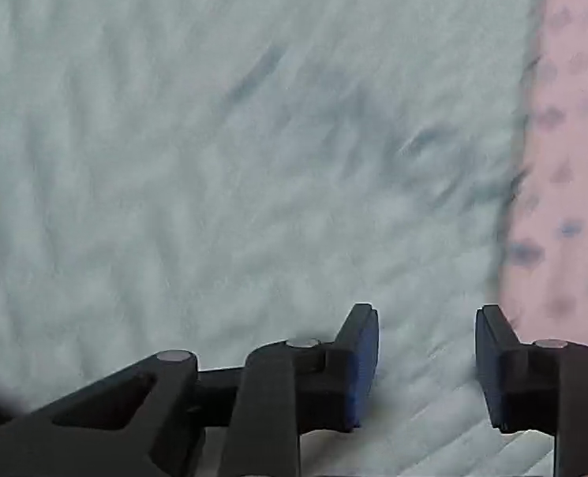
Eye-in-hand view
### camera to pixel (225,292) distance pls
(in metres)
0.172

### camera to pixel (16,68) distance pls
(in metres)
0.156

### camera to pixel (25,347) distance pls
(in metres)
0.138

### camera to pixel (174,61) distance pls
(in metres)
0.184

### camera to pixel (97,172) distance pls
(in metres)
0.161

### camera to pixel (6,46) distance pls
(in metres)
0.155

